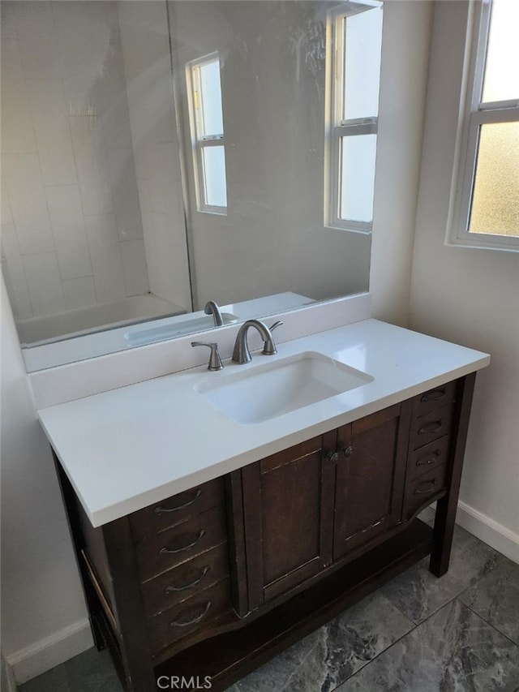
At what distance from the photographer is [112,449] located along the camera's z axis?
113 cm

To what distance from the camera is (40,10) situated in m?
1.26

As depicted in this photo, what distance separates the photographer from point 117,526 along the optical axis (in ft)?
3.31

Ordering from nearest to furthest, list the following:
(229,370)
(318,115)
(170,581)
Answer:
(170,581)
(229,370)
(318,115)

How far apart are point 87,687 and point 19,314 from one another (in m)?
1.19

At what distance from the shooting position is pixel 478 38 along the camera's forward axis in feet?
5.41

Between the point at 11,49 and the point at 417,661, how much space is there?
216 cm

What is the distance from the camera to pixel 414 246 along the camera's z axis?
2031 mm

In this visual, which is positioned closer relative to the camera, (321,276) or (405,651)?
(405,651)

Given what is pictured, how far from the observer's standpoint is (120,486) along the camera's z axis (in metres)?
1.00

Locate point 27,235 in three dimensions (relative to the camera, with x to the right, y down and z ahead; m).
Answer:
(-0.65, -0.31, 1.33)

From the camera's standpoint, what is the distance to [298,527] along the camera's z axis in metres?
1.34

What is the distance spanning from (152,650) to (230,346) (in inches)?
35.8

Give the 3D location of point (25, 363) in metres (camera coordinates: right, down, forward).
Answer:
(-0.64, 0.05, 1.30)

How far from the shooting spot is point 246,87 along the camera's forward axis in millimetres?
1782

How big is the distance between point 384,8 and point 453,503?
5.93ft

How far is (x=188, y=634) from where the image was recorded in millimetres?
1234

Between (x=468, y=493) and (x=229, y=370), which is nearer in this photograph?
(x=229, y=370)

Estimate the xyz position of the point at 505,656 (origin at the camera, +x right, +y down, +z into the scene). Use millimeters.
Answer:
(809, 1020, 1558)

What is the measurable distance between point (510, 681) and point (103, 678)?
50.7 inches

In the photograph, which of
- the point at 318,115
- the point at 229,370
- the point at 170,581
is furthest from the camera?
the point at 318,115

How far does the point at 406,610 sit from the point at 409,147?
1.76 m
